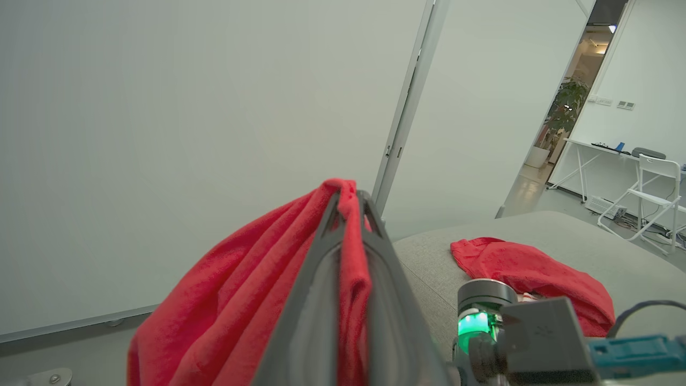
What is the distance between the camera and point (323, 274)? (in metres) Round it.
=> 0.07 metres
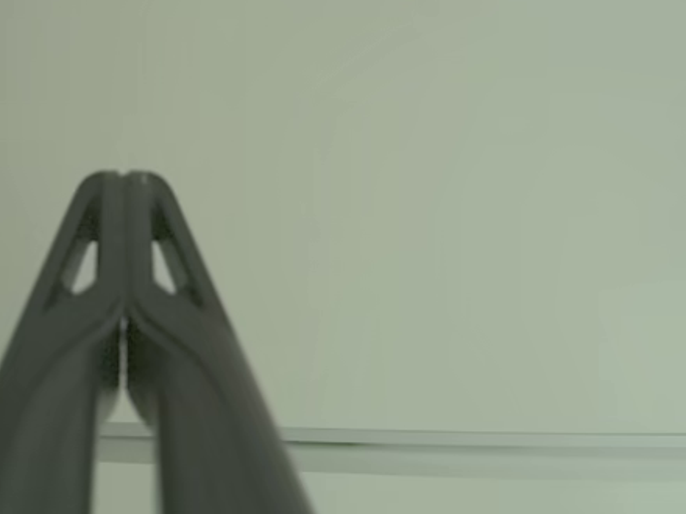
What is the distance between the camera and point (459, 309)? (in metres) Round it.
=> 0.80 metres
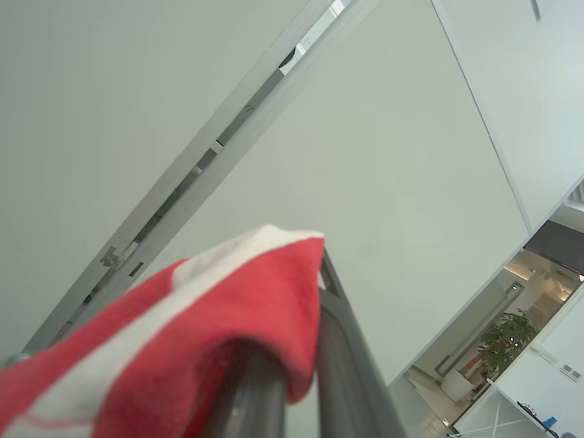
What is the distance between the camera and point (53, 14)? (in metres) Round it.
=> 0.40 metres
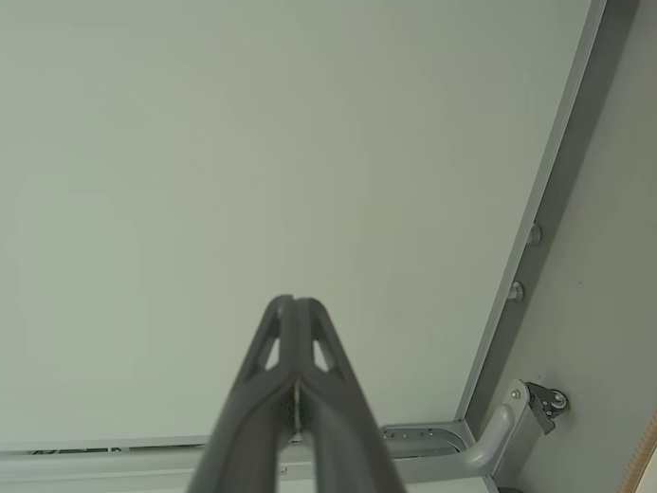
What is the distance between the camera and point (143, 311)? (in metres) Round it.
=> 0.68 metres
